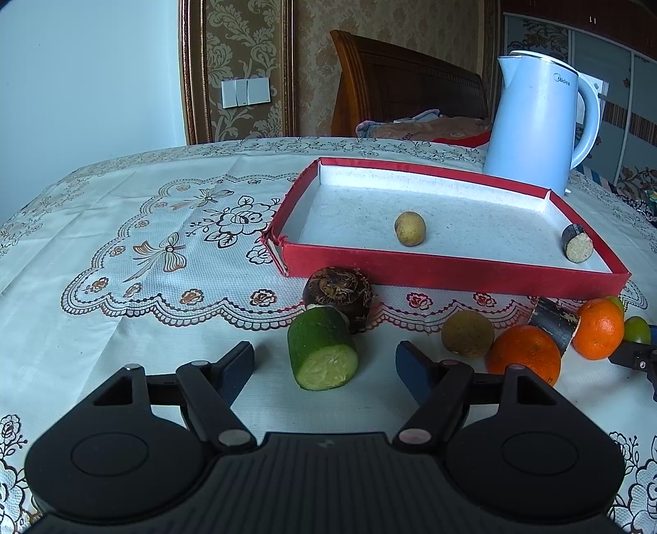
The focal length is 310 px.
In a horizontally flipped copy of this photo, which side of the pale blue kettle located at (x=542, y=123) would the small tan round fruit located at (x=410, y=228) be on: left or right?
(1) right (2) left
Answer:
1
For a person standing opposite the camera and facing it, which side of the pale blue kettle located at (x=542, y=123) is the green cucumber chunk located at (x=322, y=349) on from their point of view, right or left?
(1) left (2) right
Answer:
2
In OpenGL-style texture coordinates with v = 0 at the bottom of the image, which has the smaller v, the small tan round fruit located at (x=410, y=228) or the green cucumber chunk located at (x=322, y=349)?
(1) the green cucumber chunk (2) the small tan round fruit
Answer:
1
